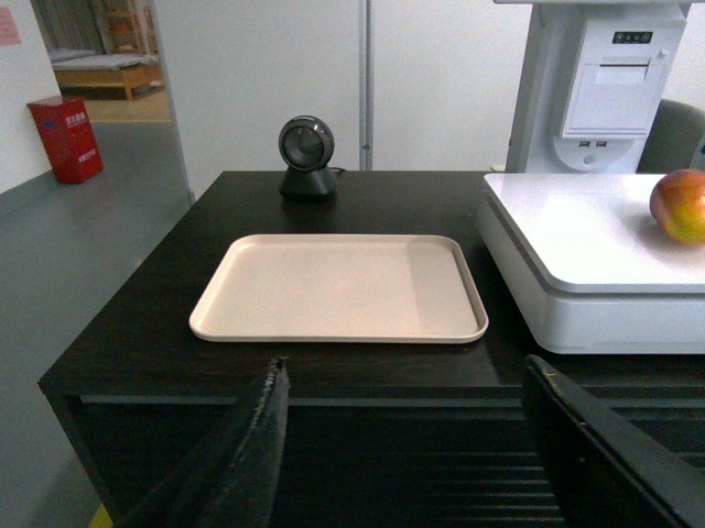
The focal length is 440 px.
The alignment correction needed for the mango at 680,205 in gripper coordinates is 28.2 cm to the right and 8.0 cm down.
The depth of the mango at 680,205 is 40.2 cm.
